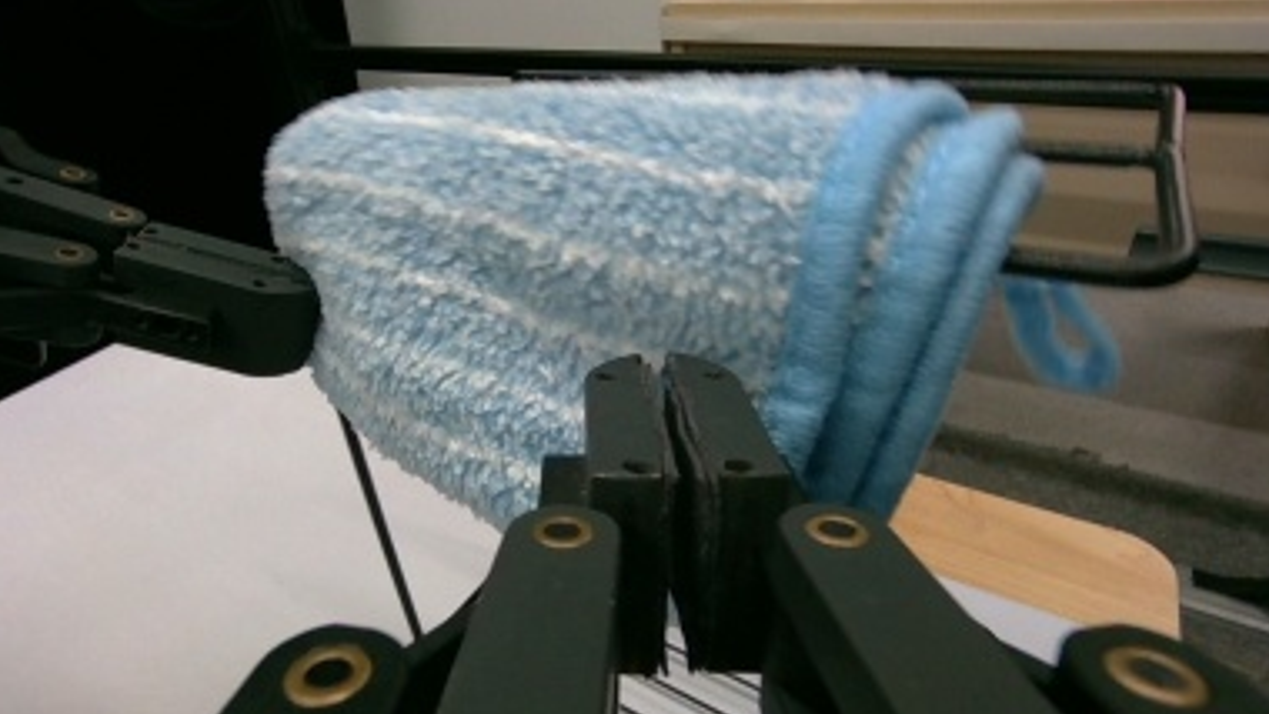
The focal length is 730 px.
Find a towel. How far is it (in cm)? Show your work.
Pixel: (586, 251)
Edges: (323, 314), (991, 285)
Size in pixels = sqrt((991 - 323)^2 + (314 - 285)^2) = 669 px
Actual size: about 13.3 cm
Depth = focal length * actual size / size in pixels = 730 * 13.3 / 669 = 14.5 cm
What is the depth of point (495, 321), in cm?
14.7
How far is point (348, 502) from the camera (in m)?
0.465
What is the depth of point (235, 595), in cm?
40.7
